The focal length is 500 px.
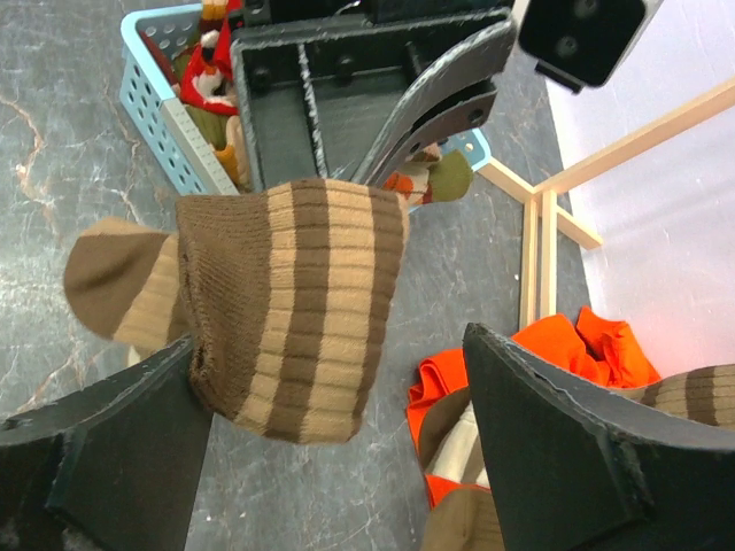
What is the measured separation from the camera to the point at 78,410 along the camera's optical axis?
8.0 centimetres

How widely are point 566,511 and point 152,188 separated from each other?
37.1 centimetres

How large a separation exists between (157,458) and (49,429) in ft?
0.097

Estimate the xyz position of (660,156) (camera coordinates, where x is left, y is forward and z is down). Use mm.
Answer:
(-393, 679, -160)

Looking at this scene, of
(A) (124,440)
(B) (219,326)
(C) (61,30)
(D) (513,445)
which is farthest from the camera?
(C) (61,30)

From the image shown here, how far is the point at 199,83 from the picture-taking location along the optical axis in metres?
0.348

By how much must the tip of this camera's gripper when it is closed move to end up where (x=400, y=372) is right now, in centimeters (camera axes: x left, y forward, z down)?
(-3.7, 30.8, 7.2)

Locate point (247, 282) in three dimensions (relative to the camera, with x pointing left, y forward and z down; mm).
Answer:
(31, 125, 2)

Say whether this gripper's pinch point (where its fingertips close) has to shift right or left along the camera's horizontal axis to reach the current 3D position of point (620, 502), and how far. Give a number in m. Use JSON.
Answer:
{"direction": "right", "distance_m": 0.040}

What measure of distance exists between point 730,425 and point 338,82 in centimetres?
21.5

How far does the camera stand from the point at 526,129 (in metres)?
0.739

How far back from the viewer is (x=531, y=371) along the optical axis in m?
0.103

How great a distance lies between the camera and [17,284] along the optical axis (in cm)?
30.4

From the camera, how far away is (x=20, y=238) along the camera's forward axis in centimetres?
31.3

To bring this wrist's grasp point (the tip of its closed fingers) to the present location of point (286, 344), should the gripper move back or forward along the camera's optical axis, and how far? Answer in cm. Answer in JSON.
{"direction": "back", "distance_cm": 2.9}

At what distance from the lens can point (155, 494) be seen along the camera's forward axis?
3.70 inches

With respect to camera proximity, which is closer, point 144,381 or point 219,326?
point 144,381

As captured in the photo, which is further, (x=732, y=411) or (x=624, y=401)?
(x=732, y=411)

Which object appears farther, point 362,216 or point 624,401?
point 362,216

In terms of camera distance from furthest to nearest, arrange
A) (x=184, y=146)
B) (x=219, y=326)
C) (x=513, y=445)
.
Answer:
1. (x=184, y=146)
2. (x=219, y=326)
3. (x=513, y=445)

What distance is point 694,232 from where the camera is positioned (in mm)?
627

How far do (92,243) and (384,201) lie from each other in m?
0.125

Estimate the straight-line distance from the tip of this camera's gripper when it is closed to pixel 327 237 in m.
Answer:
0.037

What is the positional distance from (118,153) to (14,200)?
0.081 meters

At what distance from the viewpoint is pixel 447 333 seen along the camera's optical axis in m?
0.509

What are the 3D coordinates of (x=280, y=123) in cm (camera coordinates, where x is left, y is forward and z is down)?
(3.0, 16.8, -5.2)

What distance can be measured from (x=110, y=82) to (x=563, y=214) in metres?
0.551
